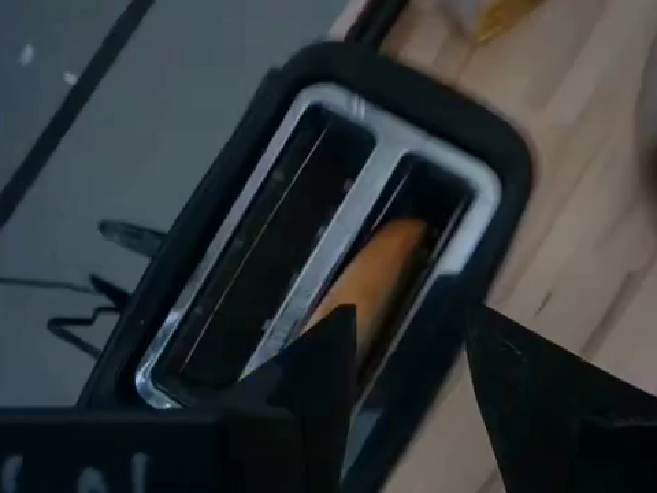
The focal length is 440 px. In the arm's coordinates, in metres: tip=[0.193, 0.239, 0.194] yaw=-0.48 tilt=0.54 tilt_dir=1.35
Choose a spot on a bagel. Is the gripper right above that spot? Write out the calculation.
Bagel: at (377, 274)
Where the gripper would land: (429, 327)
Offset right in the image ≈ -0.019 m
Offset up in the image ≈ 0.019 m
Image right, in the arm's axes = (cos(yaw), sin(yaw)) = (cos(-0.48), sin(-0.48)) = (0.887, -0.462)
Image up, in the arm's axes = (-sin(yaw), cos(yaw)) = (0.462, 0.887)
Move = offset right × image right + offset up × image up = -0.019 × (0.887, -0.462) + 0.019 × (0.462, 0.887) = (-0.008, 0.026) m
Target = tip + move = (0.193, 0.239) + (-0.008, 0.026) = (0.185, 0.265) m
Distance to move = √((-0.008)² + 0.026²) = 0.027 m
Lined up (within 0.02 m)? 0.027 ≥ 0.02, so no
